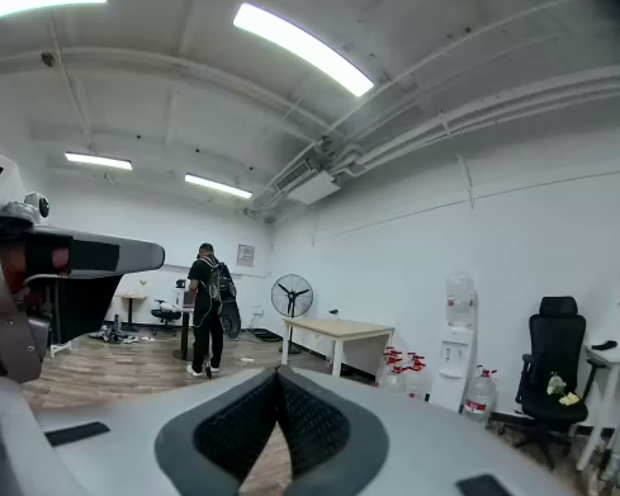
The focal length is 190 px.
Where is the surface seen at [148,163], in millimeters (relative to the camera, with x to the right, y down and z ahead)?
(-2910, -1705, 2733)

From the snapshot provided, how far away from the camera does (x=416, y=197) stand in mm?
2243

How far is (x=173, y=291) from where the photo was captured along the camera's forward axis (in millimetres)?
3319

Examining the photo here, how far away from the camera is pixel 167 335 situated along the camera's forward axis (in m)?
2.75

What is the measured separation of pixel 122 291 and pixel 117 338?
1334 mm

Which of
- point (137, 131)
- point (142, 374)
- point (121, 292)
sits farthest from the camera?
point (121, 292)

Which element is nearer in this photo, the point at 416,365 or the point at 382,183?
the point at 416,365

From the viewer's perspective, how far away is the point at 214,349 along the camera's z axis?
186.4 cm

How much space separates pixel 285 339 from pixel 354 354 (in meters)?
1.02

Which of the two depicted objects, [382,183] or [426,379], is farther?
[382,183]

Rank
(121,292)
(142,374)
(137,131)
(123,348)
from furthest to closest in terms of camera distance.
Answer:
(121,292), (137,131), (123,348), (142,374)

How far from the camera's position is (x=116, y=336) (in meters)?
1.78

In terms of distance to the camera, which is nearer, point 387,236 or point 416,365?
point 416,365

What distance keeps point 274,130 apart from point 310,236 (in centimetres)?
196.4

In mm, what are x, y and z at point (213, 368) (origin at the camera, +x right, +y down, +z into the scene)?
(-1126, 1428, 1816)

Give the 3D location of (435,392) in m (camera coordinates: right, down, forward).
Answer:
(1.196, 1.250, 1.314)

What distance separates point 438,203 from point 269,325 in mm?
4050

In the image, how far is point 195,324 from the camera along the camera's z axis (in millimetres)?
1671

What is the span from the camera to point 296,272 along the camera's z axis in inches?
152.59

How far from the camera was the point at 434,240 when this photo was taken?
1.98 meters

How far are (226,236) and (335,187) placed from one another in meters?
2.73

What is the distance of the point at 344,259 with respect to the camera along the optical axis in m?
2.96

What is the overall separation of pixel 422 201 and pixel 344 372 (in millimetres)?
2408
